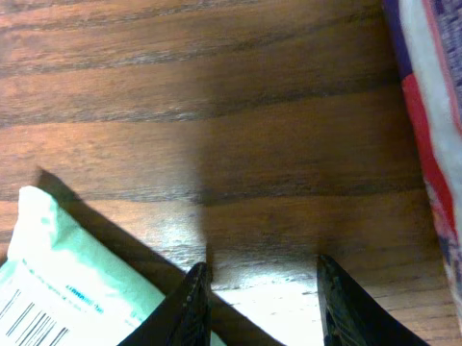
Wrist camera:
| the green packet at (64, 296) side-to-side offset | 56 mm to the left |
